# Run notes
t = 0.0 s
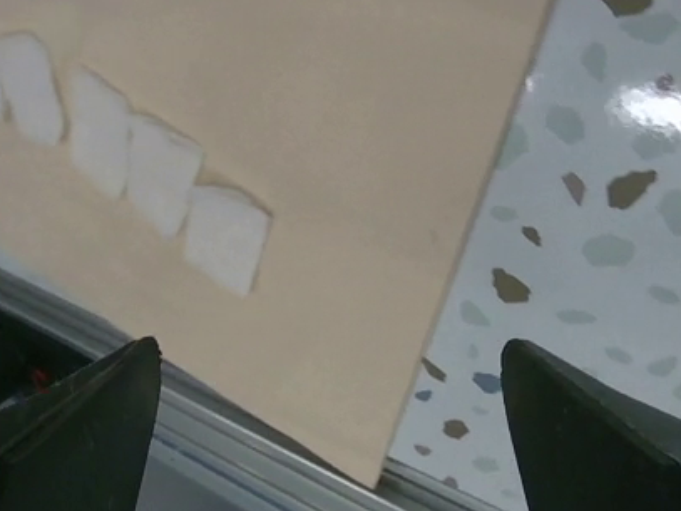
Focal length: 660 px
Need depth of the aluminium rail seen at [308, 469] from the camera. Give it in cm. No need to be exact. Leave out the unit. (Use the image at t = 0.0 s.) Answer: 43
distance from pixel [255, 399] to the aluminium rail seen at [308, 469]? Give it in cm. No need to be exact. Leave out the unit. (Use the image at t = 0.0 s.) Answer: 6
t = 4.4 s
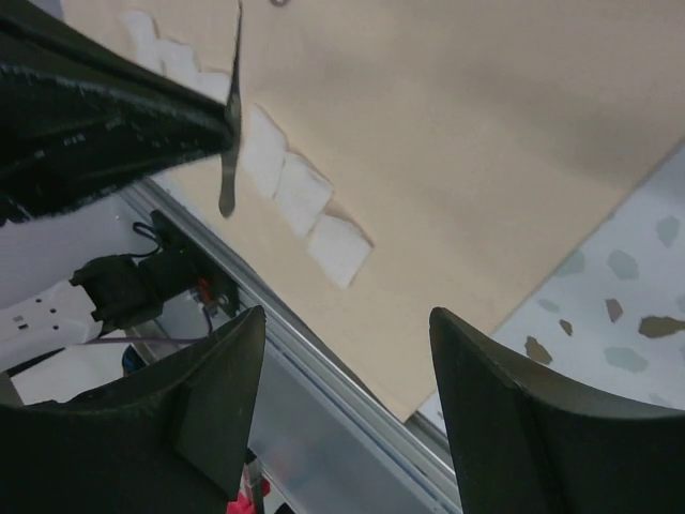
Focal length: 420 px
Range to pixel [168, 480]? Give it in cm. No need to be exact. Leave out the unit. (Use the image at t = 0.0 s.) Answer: 55
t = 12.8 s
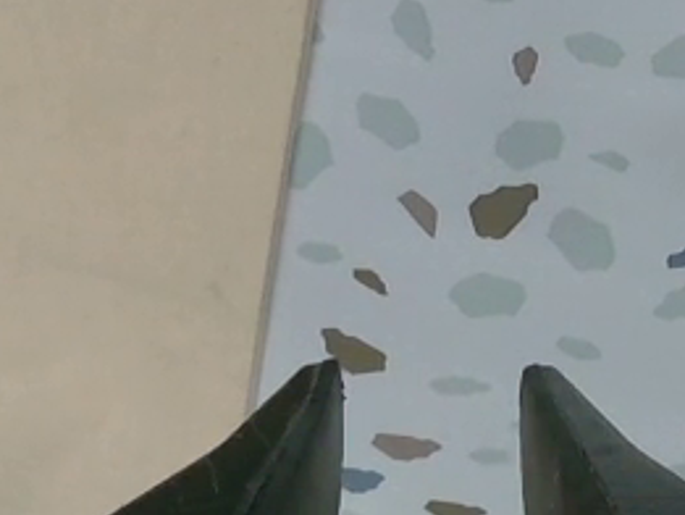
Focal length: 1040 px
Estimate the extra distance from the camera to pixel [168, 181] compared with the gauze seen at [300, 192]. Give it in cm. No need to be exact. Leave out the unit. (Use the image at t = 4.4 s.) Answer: 19
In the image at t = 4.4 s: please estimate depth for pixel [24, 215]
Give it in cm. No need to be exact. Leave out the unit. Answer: 15
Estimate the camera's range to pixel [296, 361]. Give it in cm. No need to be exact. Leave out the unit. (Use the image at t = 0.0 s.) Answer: 39
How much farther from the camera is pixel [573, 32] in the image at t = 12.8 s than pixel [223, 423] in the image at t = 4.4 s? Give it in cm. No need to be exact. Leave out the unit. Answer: 10
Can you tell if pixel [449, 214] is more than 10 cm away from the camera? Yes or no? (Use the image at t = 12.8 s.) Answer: yes
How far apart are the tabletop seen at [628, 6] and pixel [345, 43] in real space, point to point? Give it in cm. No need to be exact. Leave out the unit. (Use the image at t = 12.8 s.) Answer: 6
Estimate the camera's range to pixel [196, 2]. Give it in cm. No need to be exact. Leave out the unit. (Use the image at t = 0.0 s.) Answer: 31
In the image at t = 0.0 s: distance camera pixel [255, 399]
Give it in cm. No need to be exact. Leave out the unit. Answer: 43
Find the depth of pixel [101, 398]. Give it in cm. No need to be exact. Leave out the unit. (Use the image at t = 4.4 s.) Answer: 7
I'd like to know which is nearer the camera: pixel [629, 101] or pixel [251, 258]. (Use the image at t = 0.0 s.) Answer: pixel [629, 101]
